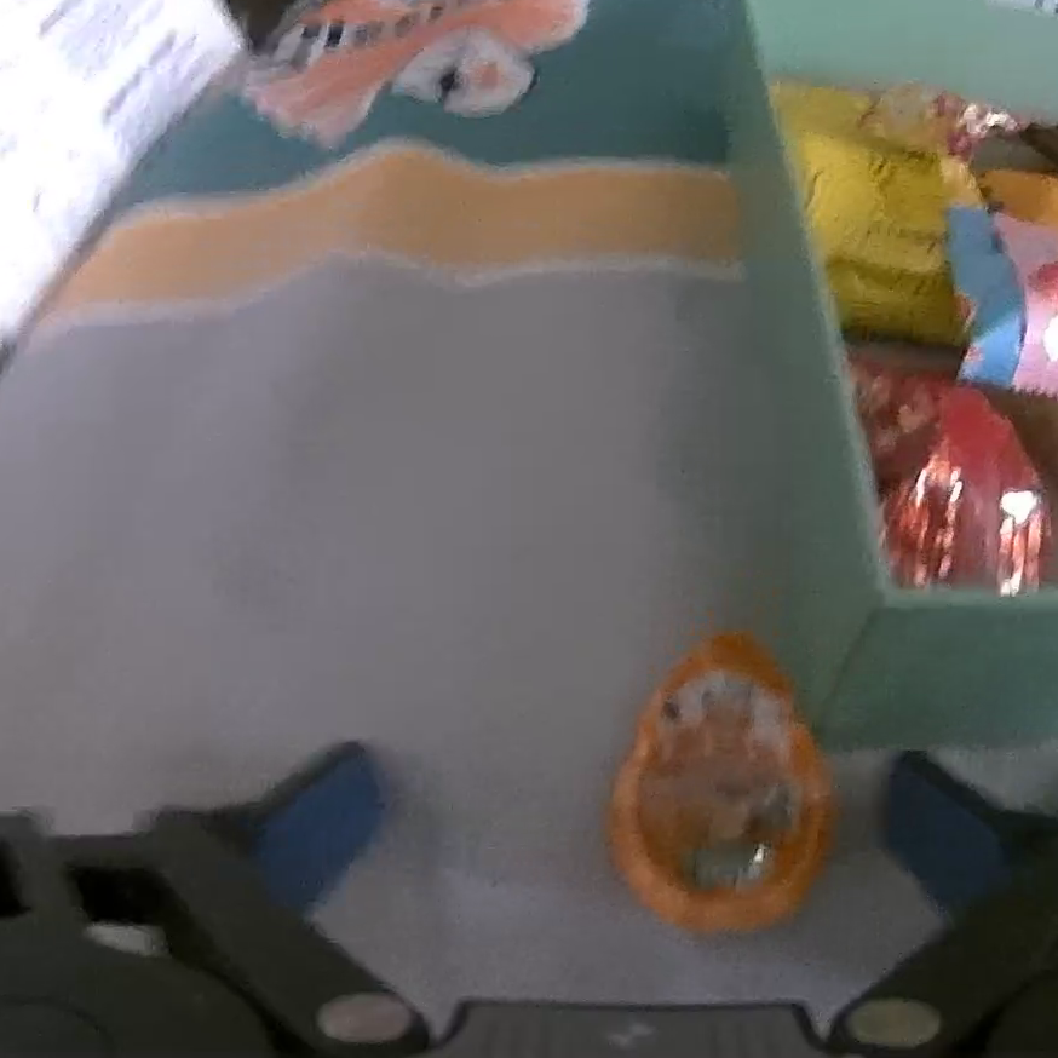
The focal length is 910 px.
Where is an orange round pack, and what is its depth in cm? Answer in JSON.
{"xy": [722, 799], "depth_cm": 14.9}
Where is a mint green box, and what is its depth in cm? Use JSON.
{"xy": [890, 668], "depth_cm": 13.6}
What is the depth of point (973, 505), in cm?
17.1
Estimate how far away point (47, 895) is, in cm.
6.8
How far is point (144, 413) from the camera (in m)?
0.208
